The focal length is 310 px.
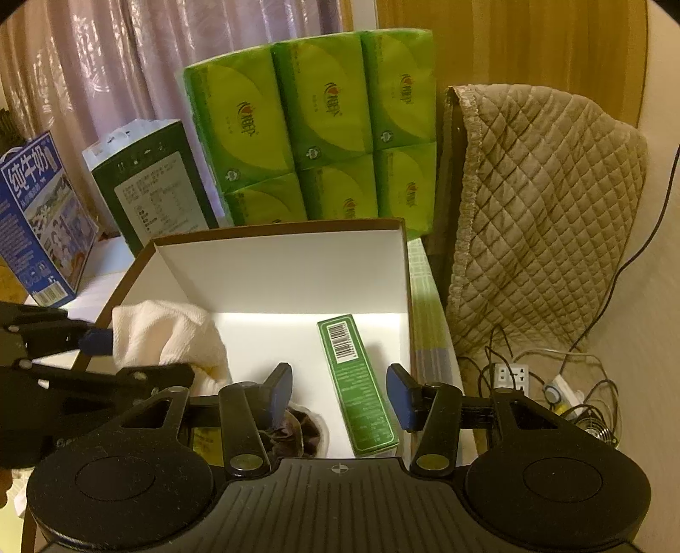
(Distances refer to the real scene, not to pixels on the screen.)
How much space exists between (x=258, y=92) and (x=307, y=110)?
0.163ft

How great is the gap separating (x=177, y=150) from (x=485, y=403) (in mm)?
398

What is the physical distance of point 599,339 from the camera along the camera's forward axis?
56.3 centimetres

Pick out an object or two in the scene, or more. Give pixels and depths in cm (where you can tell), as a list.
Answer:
- clear wrapper [297, 429]
- green carton [361, 382]: 22.0 cm

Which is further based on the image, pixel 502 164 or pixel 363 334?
pixel 502 164

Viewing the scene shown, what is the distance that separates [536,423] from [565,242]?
0.537m

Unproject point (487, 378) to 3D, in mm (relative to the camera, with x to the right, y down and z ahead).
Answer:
(306, 173, 592)

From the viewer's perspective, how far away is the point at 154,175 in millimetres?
316

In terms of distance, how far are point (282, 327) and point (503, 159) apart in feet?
1.220

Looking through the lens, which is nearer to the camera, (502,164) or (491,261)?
(502,164)

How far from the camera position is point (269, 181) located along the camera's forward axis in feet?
0.983

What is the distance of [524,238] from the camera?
1.441 ft

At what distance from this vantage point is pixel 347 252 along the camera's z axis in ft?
0.903

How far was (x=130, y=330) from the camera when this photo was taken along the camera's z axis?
0.561 feet

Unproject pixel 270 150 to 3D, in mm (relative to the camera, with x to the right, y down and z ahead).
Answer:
(-66, -138, 278)

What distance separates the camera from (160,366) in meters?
0.156

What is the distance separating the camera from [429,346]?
0.297m
